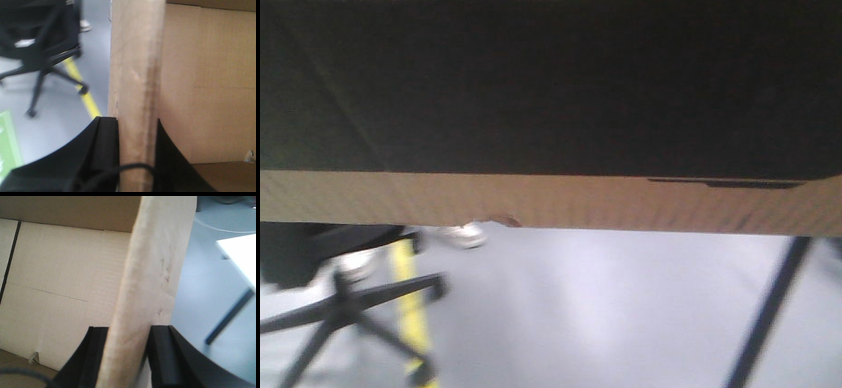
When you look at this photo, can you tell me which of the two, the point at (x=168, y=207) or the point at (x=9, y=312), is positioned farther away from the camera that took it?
point at (x=9, y=312)
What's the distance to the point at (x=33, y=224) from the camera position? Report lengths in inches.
16.0
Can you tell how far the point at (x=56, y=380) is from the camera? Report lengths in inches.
2.9
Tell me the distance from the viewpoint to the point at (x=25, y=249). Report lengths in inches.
15.8
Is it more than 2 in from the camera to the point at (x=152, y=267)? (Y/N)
Y
